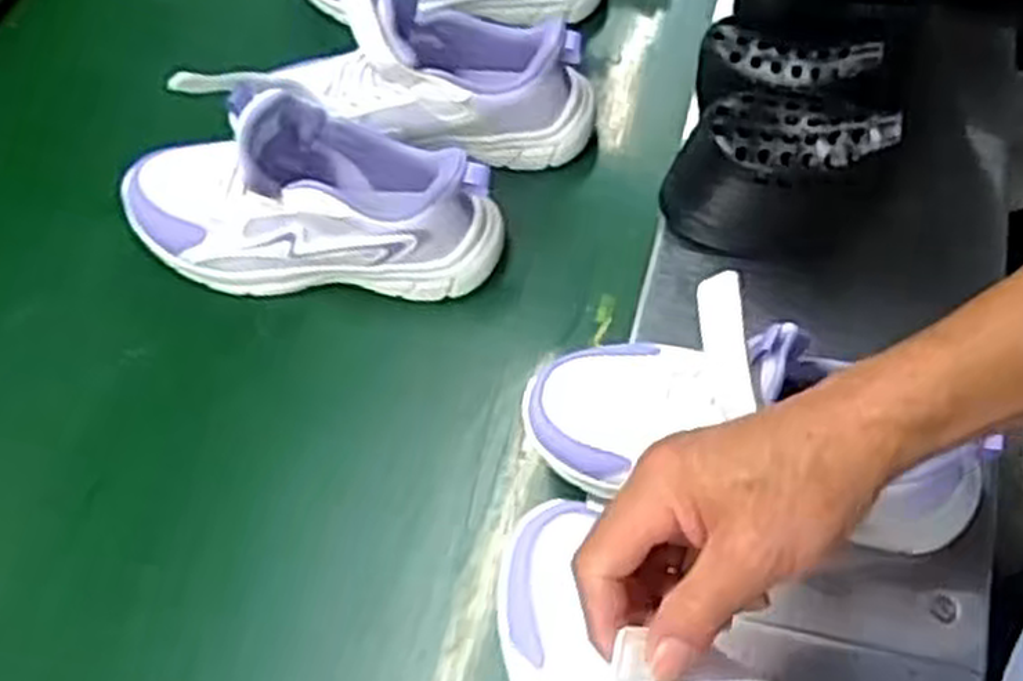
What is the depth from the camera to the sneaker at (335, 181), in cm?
68.2
